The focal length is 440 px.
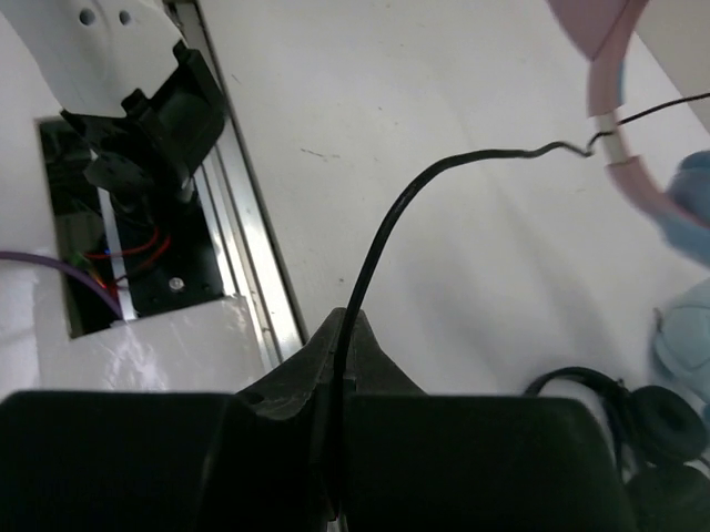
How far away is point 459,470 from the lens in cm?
3.0

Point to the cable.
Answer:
(394, 216)

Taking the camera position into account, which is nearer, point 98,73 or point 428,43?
point 98,73

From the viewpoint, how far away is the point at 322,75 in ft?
1.62

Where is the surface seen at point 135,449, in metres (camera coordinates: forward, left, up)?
(0.031, 0.016, -0.013)

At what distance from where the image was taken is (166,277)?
35.3 centimetres

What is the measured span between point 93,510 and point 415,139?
497 mm

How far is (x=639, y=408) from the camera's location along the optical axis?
384 millimetres

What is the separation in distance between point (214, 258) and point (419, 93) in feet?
1.04

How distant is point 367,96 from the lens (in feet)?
1.64

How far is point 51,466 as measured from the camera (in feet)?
0.10

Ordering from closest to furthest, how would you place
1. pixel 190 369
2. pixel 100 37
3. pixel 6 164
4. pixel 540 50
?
pixel 100 37 → pixel 190 369 → pixel 6 164 → pixel 540 50

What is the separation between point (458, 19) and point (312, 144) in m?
0.32

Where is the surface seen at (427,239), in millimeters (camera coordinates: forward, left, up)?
(444, -64, 23)

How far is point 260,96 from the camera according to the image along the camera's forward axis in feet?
1.50

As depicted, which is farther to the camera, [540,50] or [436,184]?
[540,50]

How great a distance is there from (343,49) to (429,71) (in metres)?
0.11

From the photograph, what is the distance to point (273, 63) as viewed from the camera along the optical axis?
0.48 metres
